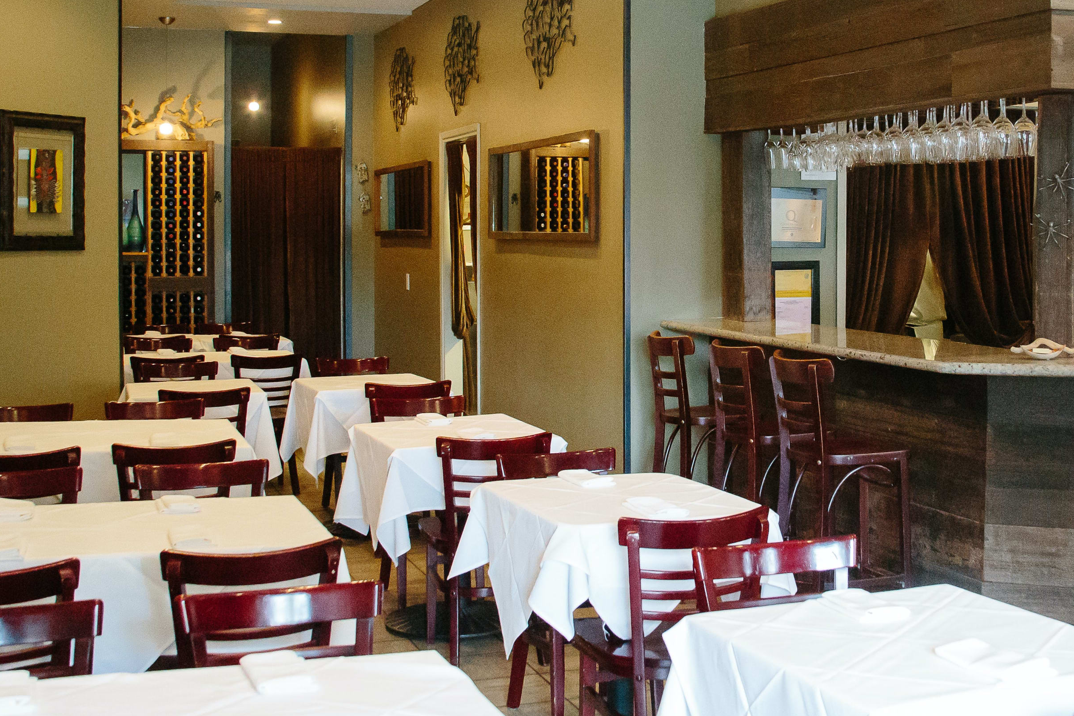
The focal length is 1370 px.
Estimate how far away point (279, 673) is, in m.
2.590
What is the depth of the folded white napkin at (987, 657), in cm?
262.5
